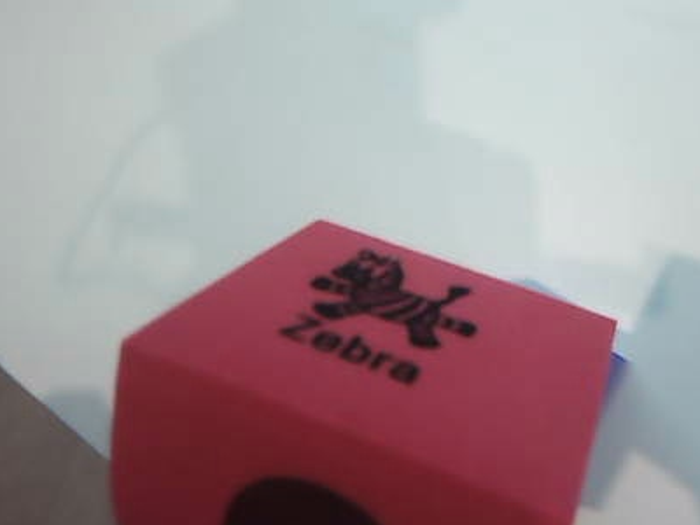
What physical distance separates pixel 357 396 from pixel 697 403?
17.8 cm

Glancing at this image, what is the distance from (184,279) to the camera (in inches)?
12.59

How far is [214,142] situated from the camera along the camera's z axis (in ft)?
1.039

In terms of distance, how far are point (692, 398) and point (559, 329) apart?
0.145m

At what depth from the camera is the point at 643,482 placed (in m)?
0.235

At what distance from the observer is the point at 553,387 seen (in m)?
0.093

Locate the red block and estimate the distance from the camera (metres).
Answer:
[361, 415], 0.081 metres

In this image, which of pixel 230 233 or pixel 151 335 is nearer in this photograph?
pixel 151 335

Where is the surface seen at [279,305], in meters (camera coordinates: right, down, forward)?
(-0.009, 0.005, 0.101)

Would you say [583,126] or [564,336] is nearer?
[564,336]

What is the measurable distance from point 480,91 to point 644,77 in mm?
54

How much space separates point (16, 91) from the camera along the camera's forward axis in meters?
0.370

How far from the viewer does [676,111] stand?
0.234 metres

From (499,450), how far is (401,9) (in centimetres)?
22.7

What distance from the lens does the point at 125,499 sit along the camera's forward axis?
90 millimetres

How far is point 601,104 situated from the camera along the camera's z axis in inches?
9.66

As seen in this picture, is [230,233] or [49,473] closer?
[230,233]

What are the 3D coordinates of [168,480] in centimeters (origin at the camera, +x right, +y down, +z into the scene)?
(-1.9, 2.3, 8.7)
